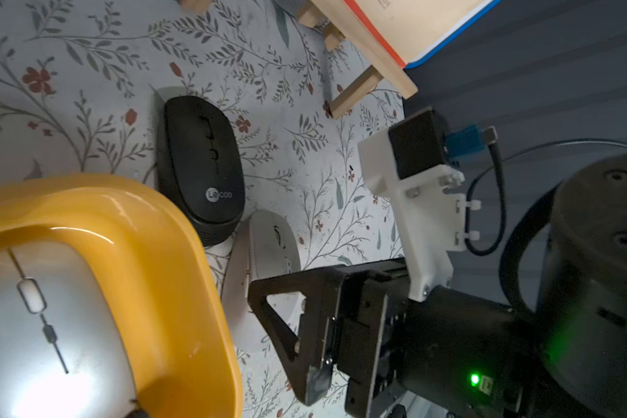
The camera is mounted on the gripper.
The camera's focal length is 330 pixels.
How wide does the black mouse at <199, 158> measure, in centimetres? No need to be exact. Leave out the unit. 6
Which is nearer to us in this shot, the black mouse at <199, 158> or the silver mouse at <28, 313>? silver mouse
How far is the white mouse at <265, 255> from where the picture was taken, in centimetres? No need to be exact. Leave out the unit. 25
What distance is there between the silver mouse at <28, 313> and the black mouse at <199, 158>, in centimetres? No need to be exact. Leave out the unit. 12
